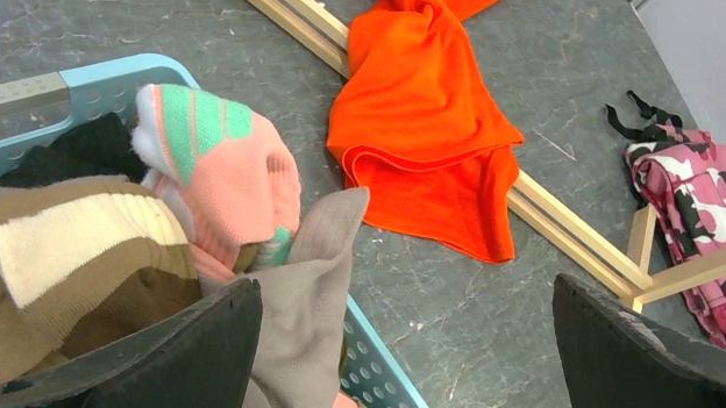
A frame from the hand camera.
Operator: The orange garment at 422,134 closer than 15 cm to the fingertips?
Robot: nope
Operator: What direction, left or right, puts the gripper in line with the blue basket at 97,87?
Robot: left
Operator: What is the distance between the camera and the blue basket? In cm, please. Digits only.
Robot: 28.5
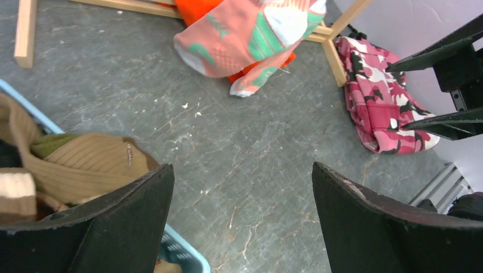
Operator: The pink sock at 249,29 closer than 50 cm to the fingertips?
Robot: yep
Operator: What direction, left or right, puts the gripper in line with the blue basket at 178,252?
Robot: left
Operator: What is the distance between the camera and the blue basket? In cm, please. Digits only.
Robot: 26.8
